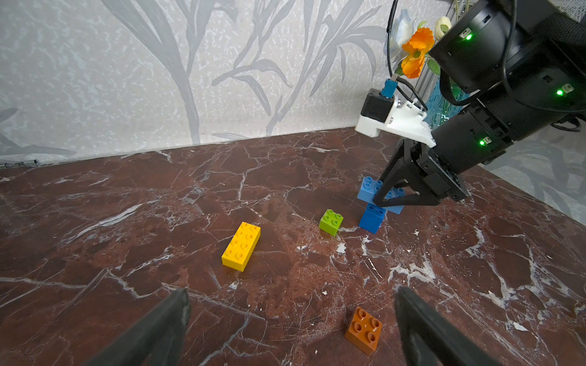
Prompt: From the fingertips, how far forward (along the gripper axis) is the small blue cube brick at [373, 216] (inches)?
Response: 8.9in.

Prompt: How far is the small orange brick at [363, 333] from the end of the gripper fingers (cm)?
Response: 19.7cm.

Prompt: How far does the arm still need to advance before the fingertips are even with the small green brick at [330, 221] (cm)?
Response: 22.4cm.

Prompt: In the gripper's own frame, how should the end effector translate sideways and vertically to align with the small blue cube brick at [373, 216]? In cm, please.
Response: 14.0cm to the right / 12.2cm down.

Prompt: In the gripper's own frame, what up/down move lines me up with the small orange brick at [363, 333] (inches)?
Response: 6.4in down.

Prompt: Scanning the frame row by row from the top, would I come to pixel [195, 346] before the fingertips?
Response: No.

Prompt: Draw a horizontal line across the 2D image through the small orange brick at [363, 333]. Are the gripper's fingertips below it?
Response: No.

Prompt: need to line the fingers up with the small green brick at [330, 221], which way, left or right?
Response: Right.

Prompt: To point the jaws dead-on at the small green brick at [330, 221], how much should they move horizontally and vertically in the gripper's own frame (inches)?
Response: 2.6in to the right / 5.1in down.

